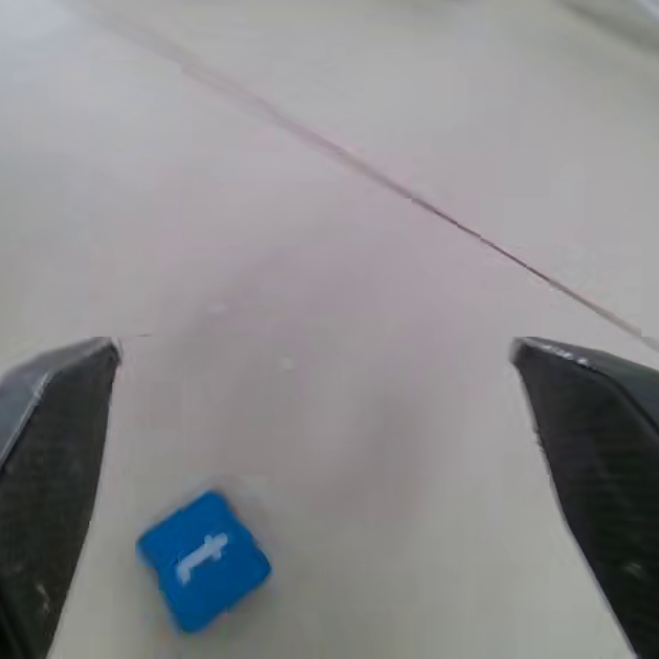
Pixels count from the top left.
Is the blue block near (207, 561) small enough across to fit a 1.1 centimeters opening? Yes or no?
No
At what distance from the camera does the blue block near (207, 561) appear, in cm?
15 centimeters
